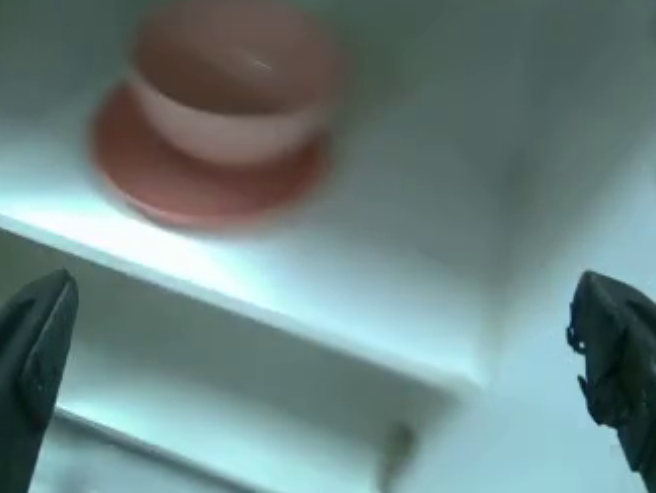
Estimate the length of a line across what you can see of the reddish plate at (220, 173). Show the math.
True size ~ 15.2 cm
Edge pixels: (93, 144), (305, 193)
Size in pixels = sqrt((305 - 93)**2 + (193 - 144)**2) = 218 px
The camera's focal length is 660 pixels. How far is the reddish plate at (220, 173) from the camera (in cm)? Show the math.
Distance from the camera = focal length * true size / size in pixels = 660 * 15.2 / 218 = 46.0 cm
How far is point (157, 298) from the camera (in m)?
0.731
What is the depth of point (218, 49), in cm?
48.4
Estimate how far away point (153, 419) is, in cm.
67.1
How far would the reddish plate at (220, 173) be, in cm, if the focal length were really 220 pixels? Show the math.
Distance from the camera = focal length * true size / size in pixels = 220 * 15.2 / 218 = 15.3 cm
